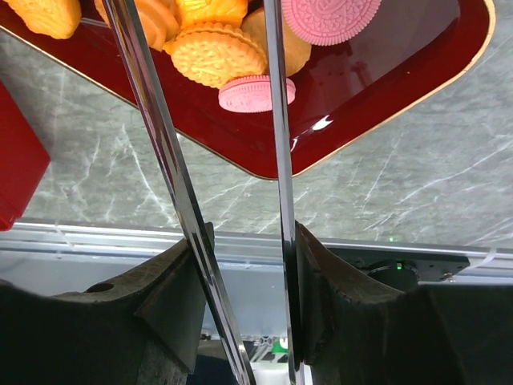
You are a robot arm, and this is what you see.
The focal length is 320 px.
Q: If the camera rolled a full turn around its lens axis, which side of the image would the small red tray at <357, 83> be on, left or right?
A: right
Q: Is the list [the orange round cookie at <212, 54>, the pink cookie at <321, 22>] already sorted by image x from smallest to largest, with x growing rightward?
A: yes
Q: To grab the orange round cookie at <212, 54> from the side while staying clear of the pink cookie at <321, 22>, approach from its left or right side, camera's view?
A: left
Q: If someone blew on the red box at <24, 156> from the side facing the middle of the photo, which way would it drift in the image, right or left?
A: left
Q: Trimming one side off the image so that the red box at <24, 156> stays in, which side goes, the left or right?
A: right
